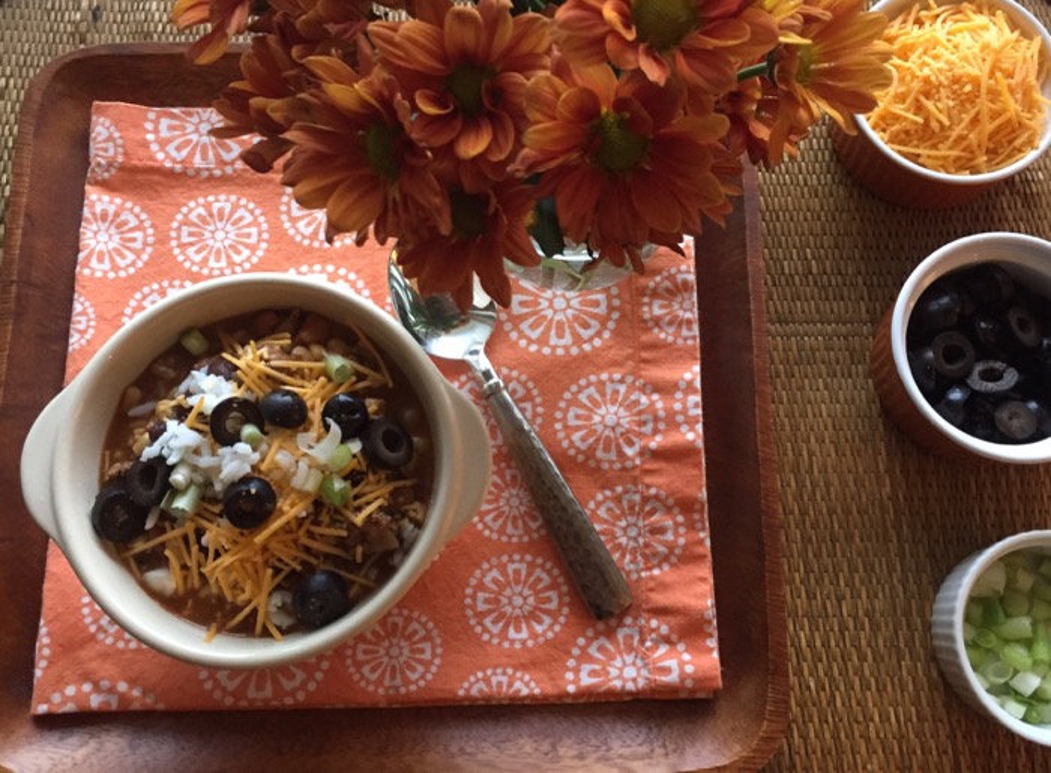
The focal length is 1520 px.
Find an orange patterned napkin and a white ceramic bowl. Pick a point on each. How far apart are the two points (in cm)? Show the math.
Orange patterned napkin: pixel (484, 572), depth ≈ 58.8 cm
White ceramic bowl: pixel (93, 413), depth ≈ 54.6 cm
Offset across the image ≈ 15.3 cm
Depth offset = 58.8 − 54.6 = 4.2 cm
Total distance = √(offset across the image² + depth offset²) = √(15.3² + 4.2²) = 15.9 cm
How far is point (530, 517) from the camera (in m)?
0.59
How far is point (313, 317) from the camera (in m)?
0.57
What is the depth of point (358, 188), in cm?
43.4
